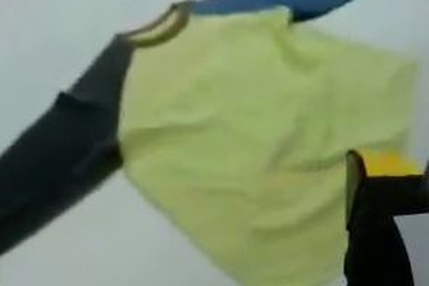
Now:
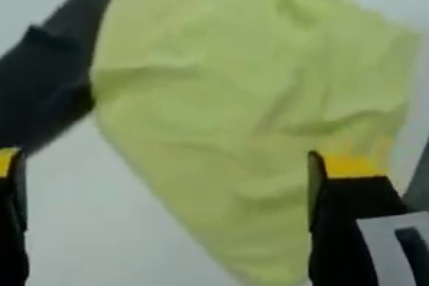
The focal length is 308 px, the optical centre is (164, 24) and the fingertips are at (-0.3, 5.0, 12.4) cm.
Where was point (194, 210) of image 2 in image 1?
[216, 244]
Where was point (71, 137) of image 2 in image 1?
[104, 191]
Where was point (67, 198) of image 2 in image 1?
[104, 242]
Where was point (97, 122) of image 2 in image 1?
[127, 177]
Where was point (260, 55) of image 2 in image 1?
[266, 103]
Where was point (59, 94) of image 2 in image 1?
[93, 154]
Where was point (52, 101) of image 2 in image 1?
[88, 161]
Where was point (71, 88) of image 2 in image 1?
[102, 148]
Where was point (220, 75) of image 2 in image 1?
[230, 126]
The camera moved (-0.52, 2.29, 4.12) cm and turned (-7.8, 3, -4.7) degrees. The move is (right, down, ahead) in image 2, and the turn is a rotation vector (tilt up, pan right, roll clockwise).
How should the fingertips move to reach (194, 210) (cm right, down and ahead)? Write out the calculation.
In image 1: (216, 244)
Lens distortion: too large to triangulate
Depth ≈ 19.7 cm
Right of the camera ≈ 2.2 cm
Down from the camera ≈ 13.8 cm
From the fingertips = (right, down, depth) - fingertips = (2.2, 13.8, 19.7) - (-0.3, 5.0, 12.4) = (2.5, 8.8, 7.3) cm
Between the fingers? no
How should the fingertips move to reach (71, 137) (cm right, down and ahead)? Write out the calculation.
In image 1: (104, 191)
Lens distortion: too large to triangulate
Depth ≈ 24.8 cm
Right of the camera ≈ -8.1 cm
Down from the camera ≈ 9.9 cm
From the fingertips = (right, down, depth) - fingertips = (-8.1, 9.9, 24.8) - (-0.3, 5.0, 12.4) = (-7.8, 4.9, 12.4) cm
Between the fingers? no
